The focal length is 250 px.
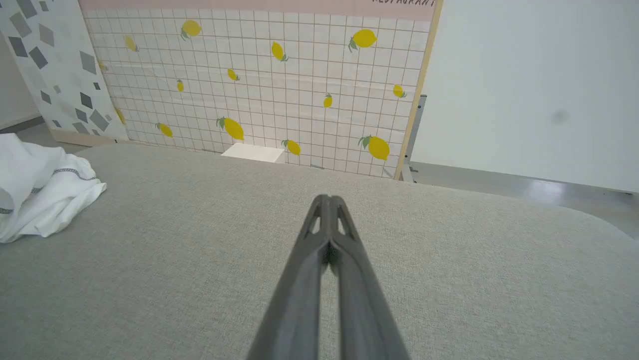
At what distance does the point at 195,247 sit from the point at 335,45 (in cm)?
73.3

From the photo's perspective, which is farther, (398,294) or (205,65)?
(205,65)

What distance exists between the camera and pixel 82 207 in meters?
0.324

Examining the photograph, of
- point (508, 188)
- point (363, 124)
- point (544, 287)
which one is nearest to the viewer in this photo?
point (544, 287)

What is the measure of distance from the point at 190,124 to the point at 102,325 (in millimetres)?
991

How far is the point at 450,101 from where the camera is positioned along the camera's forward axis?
96.0 centimetres

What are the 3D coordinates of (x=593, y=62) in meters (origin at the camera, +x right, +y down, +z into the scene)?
(0.942, -0.401, 0.791)

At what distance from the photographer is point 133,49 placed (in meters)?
0.925

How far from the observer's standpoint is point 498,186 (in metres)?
1.091

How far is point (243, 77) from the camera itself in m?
0.897

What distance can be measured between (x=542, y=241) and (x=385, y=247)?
22.8 centimetres

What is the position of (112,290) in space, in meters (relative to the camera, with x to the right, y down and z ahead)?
(-0.201, 0.109, 0.233)

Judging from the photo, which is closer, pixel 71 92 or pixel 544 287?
pixel 544 287

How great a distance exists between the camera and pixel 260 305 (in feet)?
0.743

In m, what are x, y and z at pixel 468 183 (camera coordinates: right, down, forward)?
(0.672, 0.019, 1.101)

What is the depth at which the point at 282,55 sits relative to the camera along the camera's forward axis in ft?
2.719

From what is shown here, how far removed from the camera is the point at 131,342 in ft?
0.646

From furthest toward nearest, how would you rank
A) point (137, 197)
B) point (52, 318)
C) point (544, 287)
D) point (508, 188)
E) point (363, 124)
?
point (508, 188), point (363, 124), point (137, 197), point (544, 287), point (52, 318)

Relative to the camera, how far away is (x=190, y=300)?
228mm

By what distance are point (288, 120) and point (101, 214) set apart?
705 millimetres

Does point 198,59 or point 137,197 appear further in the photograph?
point 198,59

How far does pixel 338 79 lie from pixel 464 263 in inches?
27.73

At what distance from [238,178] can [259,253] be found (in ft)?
0.574
